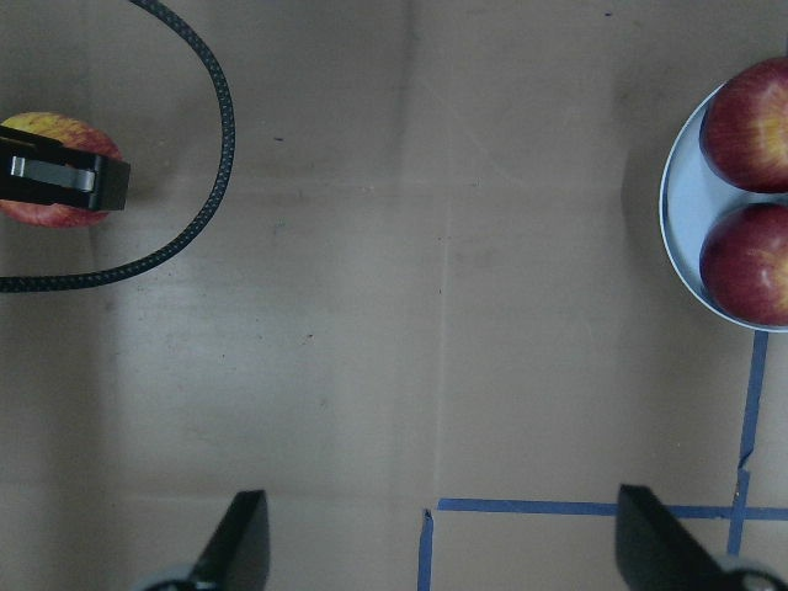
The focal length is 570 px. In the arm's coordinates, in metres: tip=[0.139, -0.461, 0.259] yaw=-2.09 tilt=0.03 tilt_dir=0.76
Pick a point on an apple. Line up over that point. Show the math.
Apple: pixel (745, 120)
Spot straight below the gripper: (425, 346)
Gap right in the image ≈ 0.184 m
Gap up in the image ≈ 0.143 m
Image right, in the arm's axes = (cos(yaw), sin(yaw)) = (cos(-2.09), sin(-2.09)) = (-0.496, -0.868)
Image up, in the arm's axes = (-sin(yaw), cos(yaw)) = (0.868, -0.496)
Move = gap right × image right + gap up × image up = 0.184 × (-0.496, -0.868) + 0.143 × (0.868, -0.496) = (0.033, -0.231) m
Target = tip + move = (0.139, -0.461) + (0.033, -0.231) = (0.172, -0.692) m
Length of the move = √(0.033² + (-0.231)²) = 0.233 m
Lined up already (within 0.02 m)? 0.233 ≥ 0.02, so no
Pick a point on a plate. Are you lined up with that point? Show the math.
Plate: pixel (696, 197)
Spot straight below the gripper: (425, 346)
Gap right in the image ≈ 0.186 m
Gap up in the image ≈ 0.104 m
Image right, in the arm's axes = (cos(yaw), sin(yaw)) = (cos(-2.09), sin(-2.09)) = (-0.496, -0.868)
Image up, in the arm's axes = (-sin(yaw), cos(yaw)) = (0.868, -0.496)
Move = gap right × image right + gap up × image up = 0.186 × (-0.496, -0.868) + 0.104 × (0.868, -0.496) = (-0.002, -0.213) m
Target = tip + move = (0.139, -0.461) + (-0.002, -0.213) = (0.137, -0.674) m
Length of the move = √((-0.002)² + (-0.213)²) = 0.213 m
Lined up (within 0.02 m)? 0.213 ≥ 0.02, so no
